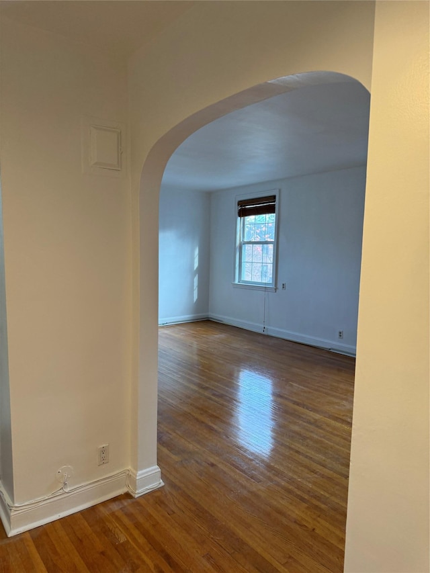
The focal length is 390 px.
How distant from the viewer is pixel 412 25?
926 mm

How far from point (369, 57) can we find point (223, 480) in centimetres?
240

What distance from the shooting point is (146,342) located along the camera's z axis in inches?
90.7

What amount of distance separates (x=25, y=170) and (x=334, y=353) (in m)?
4.72

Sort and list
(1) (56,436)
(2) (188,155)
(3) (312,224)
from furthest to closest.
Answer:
(3) (312,224) → (2) (188,155) → (1) (56,436)

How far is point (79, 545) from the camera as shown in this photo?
193cm

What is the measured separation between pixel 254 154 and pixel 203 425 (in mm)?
2981

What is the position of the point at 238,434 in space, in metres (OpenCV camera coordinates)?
(0.19, 1.19, 3.11)

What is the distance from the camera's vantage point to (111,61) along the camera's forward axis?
2.12m

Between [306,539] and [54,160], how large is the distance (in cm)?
235

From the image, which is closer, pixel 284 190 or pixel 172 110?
pixel 172 110

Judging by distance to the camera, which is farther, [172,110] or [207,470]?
[207,470]

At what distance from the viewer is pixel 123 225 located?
2248mm

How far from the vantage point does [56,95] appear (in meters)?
1.95

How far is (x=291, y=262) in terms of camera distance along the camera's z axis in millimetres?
6141

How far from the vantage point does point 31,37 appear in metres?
1.85

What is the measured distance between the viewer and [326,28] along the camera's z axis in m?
1.20

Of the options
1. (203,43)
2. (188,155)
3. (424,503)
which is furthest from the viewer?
(188,155)

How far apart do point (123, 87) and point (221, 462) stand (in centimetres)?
248

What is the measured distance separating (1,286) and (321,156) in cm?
380

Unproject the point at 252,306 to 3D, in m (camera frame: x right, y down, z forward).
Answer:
(0.68, 0.36, 6.91)

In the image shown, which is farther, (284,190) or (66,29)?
(284,190)

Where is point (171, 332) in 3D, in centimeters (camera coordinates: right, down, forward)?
(-74, 80, 665)
